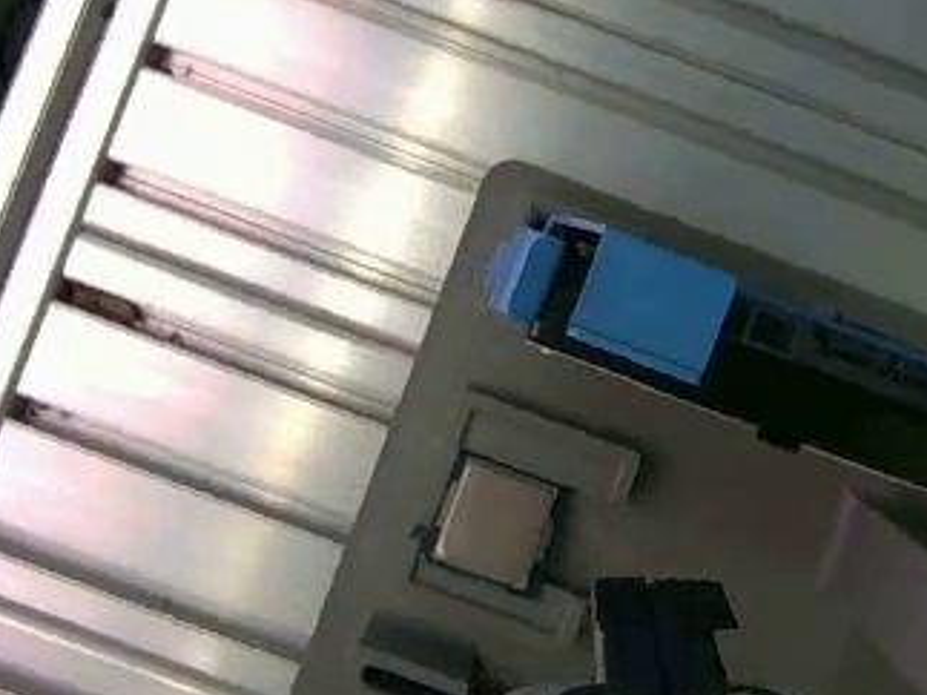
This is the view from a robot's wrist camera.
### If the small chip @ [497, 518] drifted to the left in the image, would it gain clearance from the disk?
yes

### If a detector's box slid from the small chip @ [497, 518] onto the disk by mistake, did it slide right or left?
right

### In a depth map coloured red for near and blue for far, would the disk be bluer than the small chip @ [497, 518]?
no

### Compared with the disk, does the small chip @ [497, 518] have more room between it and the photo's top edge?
yes

